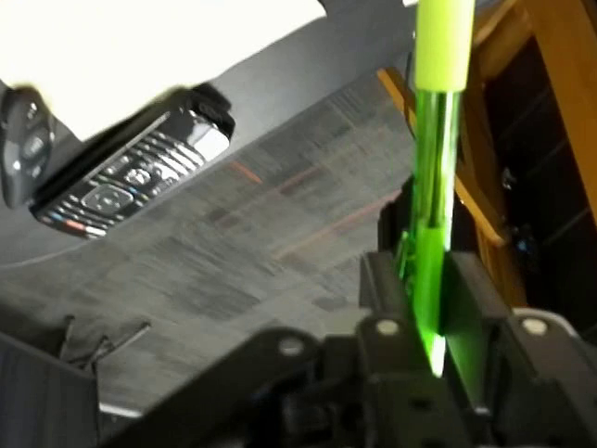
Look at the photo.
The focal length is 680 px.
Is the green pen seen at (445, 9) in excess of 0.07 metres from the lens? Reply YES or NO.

YES

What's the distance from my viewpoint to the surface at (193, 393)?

I'd say 0.11 metres.

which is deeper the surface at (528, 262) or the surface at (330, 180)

The surface at (330, 180).

